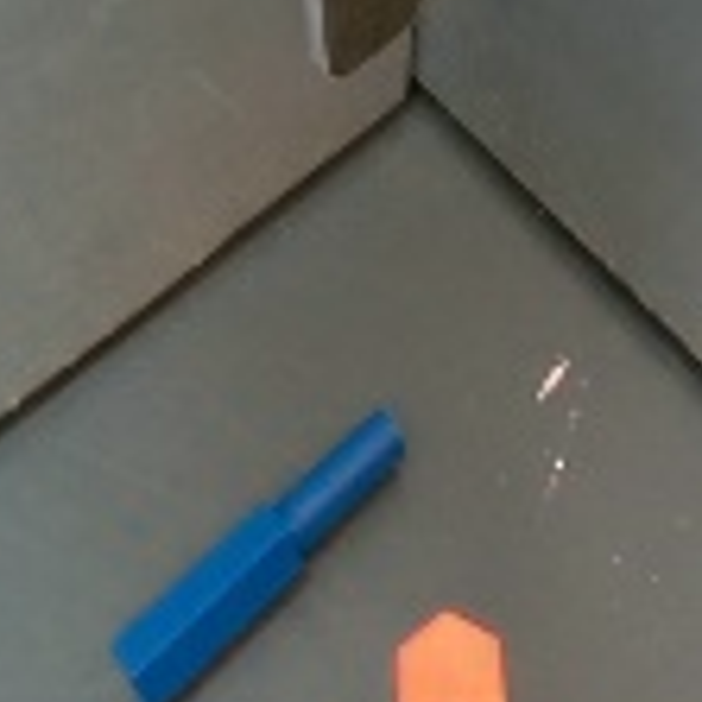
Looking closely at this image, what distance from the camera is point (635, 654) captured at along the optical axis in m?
0.293

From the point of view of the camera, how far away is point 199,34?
37.9cm

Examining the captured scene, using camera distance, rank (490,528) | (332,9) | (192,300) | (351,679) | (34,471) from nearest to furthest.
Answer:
(332,9), (351,679), (490,528), (34,471), (192,300)

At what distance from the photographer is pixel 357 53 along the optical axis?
0.176 m

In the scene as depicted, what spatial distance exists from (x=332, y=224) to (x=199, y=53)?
68 millimetres

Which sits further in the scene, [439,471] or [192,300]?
[192,300]

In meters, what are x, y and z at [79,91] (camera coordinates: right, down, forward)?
(-0.093, -0.068, 0.363)

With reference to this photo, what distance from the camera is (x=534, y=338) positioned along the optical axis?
0.357 m

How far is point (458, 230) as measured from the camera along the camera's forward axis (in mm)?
387

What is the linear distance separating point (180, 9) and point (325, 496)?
0.152 metres

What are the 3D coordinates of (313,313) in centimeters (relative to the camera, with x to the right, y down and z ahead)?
(-1.3, -1.0, 37.3)

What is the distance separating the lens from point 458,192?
15.60 inches

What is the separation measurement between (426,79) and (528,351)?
11.1cm

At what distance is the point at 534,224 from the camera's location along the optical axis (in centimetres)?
38.4

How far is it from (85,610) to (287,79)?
0.168 meters

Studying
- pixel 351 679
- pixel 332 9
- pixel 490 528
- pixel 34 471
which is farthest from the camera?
pixel 34 471

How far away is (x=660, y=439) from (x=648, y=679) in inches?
2.69

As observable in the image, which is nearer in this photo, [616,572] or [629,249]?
[616,572]

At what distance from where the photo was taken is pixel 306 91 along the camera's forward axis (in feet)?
1.301

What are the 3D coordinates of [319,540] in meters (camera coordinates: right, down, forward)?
(-0.009, 0.045, 0.317)

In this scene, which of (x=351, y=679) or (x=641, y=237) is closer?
(x=351, y=679)

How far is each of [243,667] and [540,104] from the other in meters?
0.194

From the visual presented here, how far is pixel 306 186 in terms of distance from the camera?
15.97 inches
